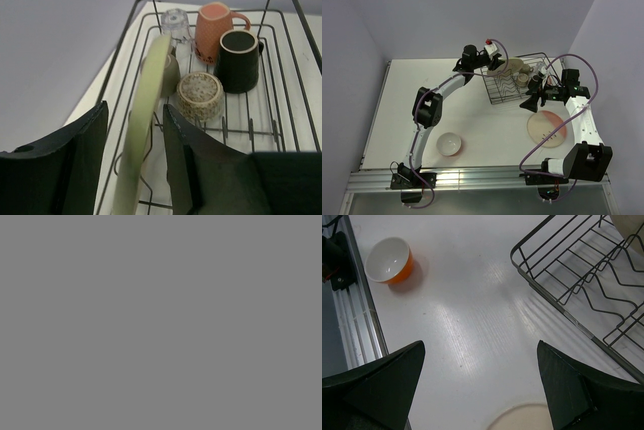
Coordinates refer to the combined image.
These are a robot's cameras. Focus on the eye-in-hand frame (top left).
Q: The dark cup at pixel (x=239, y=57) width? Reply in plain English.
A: The dark cup at pixel (x=239, y=57) is roughly 2.3 inches across.
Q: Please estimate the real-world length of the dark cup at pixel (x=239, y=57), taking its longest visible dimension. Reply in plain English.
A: The real-world length of the dark cup at pixel (x=239, y=57) comes to approximately 3.8 inches.
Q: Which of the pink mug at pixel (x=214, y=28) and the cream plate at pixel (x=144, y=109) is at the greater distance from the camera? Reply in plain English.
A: Seen from the camera, of the pink mug at pixel (x=214, y=28) and the cream plate at pixel (x=144, y=109) the further one is the pink mug.
